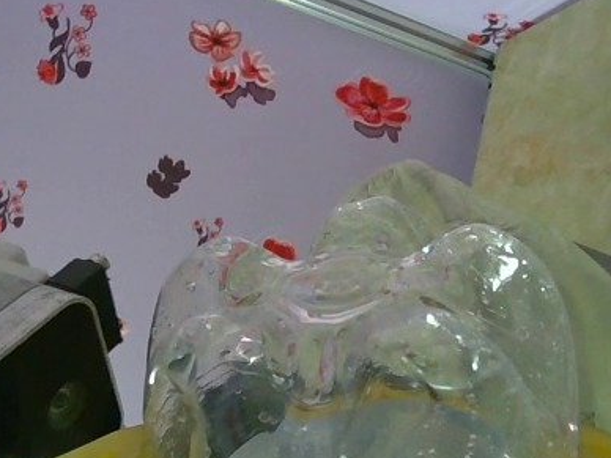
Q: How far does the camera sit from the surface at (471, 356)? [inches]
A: 3.0 in
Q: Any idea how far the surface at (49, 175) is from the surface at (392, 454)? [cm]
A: 78.0 cm
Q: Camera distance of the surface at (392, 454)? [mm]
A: 74 mm
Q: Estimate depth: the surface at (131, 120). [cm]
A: 80.4 cm
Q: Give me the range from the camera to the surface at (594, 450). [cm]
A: 7.8 cm
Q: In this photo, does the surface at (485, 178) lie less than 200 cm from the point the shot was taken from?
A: Yes
